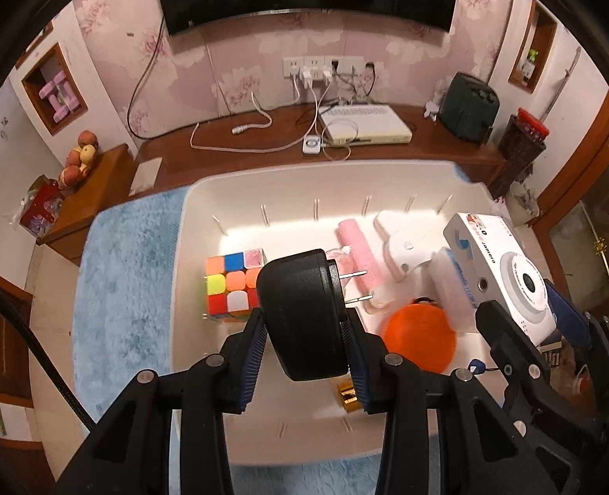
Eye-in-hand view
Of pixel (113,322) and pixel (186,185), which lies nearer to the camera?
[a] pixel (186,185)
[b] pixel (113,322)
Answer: b
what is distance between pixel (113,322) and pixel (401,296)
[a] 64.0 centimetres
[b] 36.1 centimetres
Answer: b
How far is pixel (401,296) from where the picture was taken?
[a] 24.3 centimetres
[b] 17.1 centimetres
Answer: a
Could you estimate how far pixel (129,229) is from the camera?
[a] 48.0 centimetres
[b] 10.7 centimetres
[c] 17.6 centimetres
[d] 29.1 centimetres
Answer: d
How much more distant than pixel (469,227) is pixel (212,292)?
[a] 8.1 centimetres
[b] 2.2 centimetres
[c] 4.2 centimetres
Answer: a
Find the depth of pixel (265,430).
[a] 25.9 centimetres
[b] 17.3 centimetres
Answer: b
